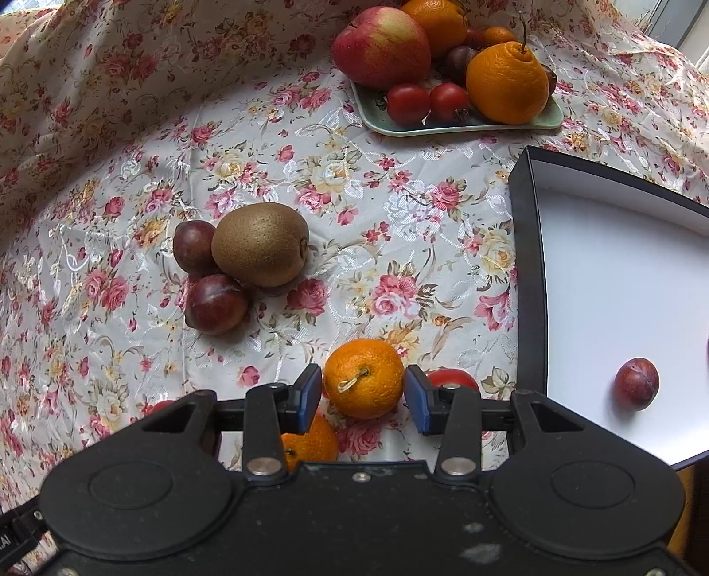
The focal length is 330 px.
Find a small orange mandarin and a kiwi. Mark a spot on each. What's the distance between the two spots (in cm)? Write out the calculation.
Small orange mandarin: at (364, 378), depth ≈ 15.2 cm
Kiwi: at (260, 244), depth ≈ 16.5 cm
Gap across the image ≈ 8.5 cm
Depth gap = 16.5 - 15.2 = 1.3 cm
Straight-line distance = √(gap across the image² + depth gap²) = √(8.5² + 1.3²) = 8.6 cm
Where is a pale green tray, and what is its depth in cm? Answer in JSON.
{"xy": [461, 126], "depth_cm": 22.0}
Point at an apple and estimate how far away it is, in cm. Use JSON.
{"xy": [381, 47], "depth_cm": 18.3}
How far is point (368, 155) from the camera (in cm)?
22.5
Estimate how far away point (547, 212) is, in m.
0.20
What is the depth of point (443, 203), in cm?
21.1
